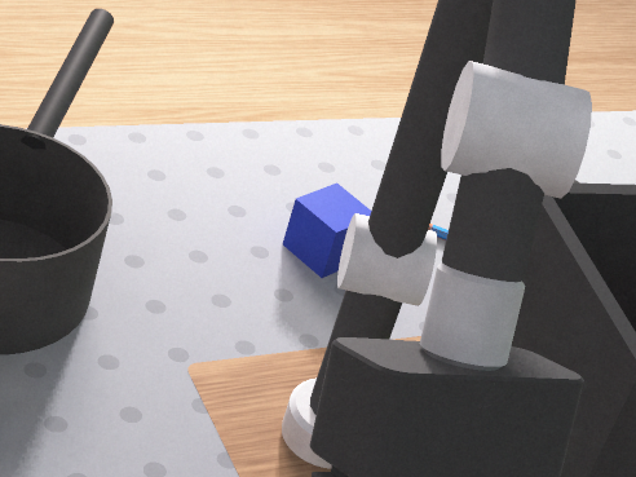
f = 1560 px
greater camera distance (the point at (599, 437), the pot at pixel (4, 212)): the pot at pixel (4, 212)
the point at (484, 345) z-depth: 0.74 m
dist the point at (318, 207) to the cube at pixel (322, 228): 0.02 m
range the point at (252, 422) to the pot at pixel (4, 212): 0.29 m
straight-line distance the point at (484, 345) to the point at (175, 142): 0.77 m
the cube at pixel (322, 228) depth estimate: 1.34 m
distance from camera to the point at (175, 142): 1.47 m
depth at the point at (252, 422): 1.20 m
